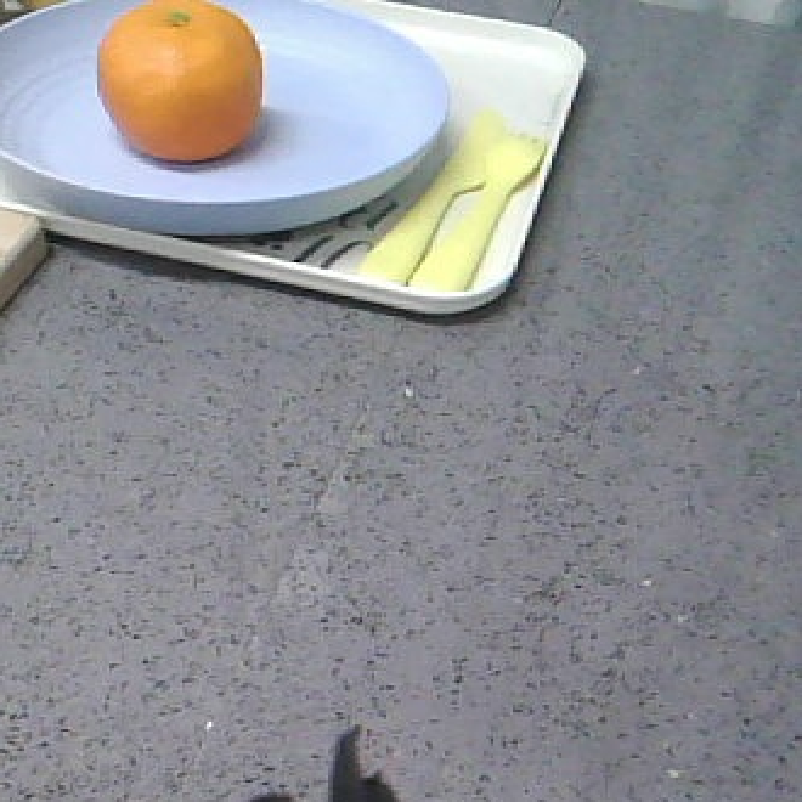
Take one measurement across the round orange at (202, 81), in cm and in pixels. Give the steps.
Physical span ≈ 7.1 cm
Endpoints: (98, 81), (261, 81)
Apparent span = 261 - 98 = 163 px
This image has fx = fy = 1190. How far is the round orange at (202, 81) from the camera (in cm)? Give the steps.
Distance from the camera = focal length × physical span / apparent span = 1190 × 7.1 / 163 = 51.8 cm
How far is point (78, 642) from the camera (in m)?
0.371
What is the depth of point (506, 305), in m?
0.500
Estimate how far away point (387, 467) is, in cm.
42.9
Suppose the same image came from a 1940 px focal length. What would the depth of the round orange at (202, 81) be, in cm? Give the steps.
Distance from the camera = focal length × physical span / apparent span = 1940 × 7.1 / 163 = 84.5 cm
